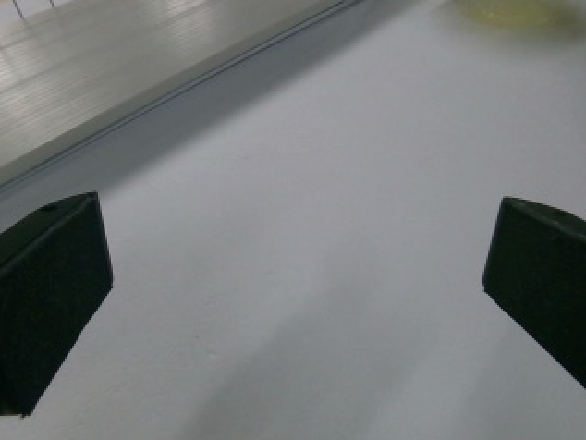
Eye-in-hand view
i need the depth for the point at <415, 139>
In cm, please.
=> 24.0
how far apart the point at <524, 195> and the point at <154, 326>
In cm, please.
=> 19.4
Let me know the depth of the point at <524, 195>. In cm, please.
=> 21.6
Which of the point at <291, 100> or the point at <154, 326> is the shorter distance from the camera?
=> point at <154, 326>
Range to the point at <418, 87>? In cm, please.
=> 27.3
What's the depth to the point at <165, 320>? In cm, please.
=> 16.3
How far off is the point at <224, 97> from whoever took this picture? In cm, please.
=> 26.0
